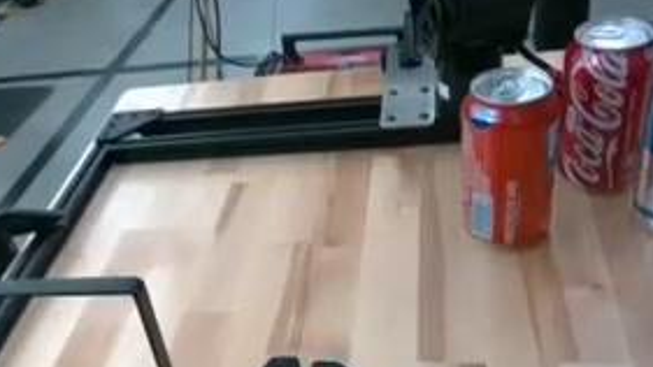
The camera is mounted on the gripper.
**Is it wrong to say the red can @ (x=610, y=75) isn't to the left of the orange can @ (x=512, y=105)?**
no

**Would a robot that believes the orange can @ (x=512, y=105) is further right than the red can @ (x=610, y=75) in this view be mistaken?**
yes

